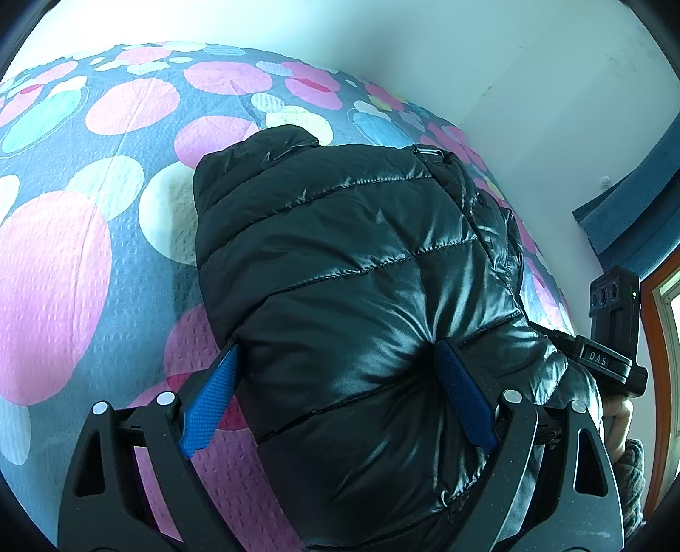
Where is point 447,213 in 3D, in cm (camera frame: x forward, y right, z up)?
(13.5, 5.9, 3.4)

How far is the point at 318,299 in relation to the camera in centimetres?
10.5

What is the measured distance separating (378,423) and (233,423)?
3.32 inches

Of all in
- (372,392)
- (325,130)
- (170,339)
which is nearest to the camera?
(372,392)

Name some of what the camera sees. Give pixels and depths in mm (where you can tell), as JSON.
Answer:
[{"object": "blue curtain", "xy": [629, 187]}, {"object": "shiny black quilted puffer jacket", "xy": [353, 272], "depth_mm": 112}]

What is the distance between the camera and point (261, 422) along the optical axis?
0.099 metres

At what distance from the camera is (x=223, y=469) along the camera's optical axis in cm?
10.1

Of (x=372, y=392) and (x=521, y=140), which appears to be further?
(x=521, y=140)

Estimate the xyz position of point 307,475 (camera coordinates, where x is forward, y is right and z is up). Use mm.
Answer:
(80, -14, -79)

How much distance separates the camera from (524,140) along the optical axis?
62.2 cm

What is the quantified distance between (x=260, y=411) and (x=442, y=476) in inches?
3.19

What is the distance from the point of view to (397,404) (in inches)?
3.72

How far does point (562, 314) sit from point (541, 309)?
0.532 ft

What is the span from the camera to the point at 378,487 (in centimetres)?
7.1

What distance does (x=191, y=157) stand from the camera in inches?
7.91

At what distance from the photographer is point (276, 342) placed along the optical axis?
10.1 centimetres

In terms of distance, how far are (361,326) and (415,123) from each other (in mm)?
631

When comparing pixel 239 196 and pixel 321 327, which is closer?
pixel 321 327
